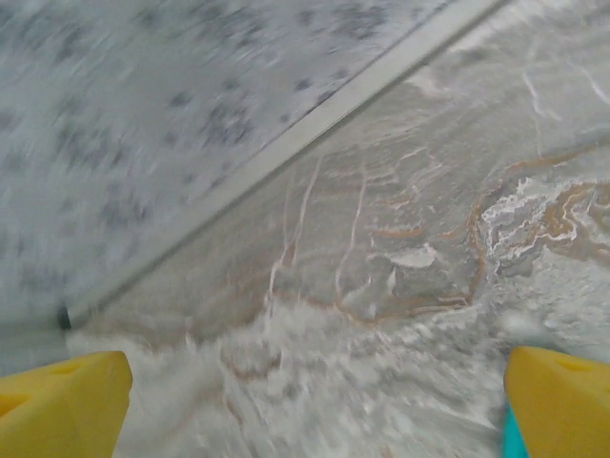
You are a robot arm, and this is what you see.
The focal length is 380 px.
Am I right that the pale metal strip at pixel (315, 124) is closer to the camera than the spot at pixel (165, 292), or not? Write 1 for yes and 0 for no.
1
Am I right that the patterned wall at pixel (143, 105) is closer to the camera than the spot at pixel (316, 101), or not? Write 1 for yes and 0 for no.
1
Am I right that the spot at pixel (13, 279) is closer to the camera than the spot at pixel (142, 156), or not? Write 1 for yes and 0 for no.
0
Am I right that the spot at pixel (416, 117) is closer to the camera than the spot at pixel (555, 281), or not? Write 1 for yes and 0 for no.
0
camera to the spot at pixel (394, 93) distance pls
0.248 m.
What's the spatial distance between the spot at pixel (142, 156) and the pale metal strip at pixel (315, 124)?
0.122 m.
